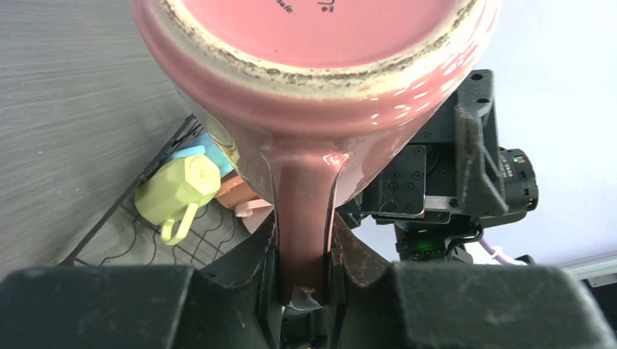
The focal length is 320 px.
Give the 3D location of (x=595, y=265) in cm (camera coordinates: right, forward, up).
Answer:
(60.7, 65.7, -18.8)

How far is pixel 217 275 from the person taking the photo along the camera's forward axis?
0.07 meters

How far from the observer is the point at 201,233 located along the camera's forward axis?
53.0cm

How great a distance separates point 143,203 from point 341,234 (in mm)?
418

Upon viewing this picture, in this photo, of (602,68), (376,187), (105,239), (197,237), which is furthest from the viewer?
(602,68)

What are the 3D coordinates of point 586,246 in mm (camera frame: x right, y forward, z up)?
(604, 674, -151)

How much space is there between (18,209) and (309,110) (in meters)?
0.46

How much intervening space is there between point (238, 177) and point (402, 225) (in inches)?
12.47

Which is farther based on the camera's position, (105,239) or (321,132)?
(105,239)

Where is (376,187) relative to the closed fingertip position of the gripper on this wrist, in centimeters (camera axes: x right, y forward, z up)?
(4.8, 6.0, 1.1)

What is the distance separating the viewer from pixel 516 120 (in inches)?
24.75

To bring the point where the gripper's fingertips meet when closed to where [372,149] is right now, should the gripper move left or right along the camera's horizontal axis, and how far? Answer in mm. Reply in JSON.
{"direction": "right", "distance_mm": 17}

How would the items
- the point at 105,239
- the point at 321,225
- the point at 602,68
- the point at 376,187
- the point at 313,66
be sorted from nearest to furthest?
the point at 313,66
the point at 321,225
the point at 376,187
the point at 105,239
the point at 602,68

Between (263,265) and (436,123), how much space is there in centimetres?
16.8

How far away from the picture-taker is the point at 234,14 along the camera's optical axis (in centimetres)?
6.1

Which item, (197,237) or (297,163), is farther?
(197,237)

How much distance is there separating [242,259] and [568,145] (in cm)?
76.2

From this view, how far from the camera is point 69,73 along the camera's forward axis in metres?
0.48

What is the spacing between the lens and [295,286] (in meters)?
0.10

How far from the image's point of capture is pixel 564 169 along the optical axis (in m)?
0.64

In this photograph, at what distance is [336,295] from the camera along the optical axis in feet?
0.29

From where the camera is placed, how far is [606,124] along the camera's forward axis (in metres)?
0.59

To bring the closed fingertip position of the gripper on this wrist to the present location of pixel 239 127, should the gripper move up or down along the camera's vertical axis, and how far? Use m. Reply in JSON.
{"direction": "up", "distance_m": 0.028}

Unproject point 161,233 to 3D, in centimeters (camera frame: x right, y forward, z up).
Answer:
(-21.3, 45.2, -8.2)

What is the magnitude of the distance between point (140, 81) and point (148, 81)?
0.02m

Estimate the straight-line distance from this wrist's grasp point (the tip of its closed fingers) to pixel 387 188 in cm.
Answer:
8.1

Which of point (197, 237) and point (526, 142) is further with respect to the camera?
point (526, 142)
